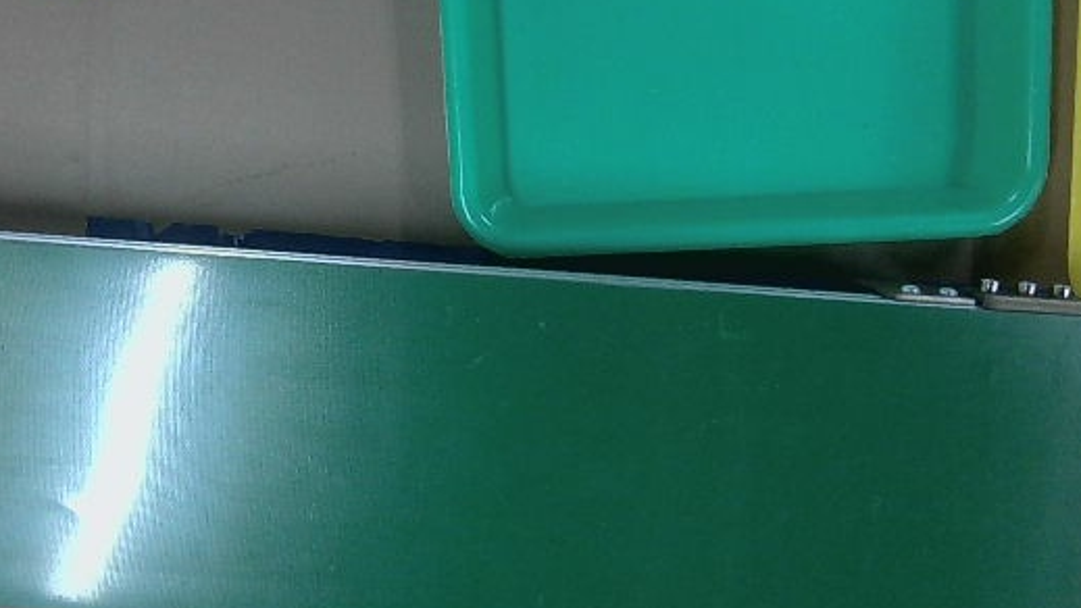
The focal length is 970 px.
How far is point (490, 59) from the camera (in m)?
0.416
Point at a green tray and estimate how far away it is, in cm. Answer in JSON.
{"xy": [742, 26], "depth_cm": 42.1}
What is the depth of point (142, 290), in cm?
37.4
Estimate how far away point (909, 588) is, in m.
0.392
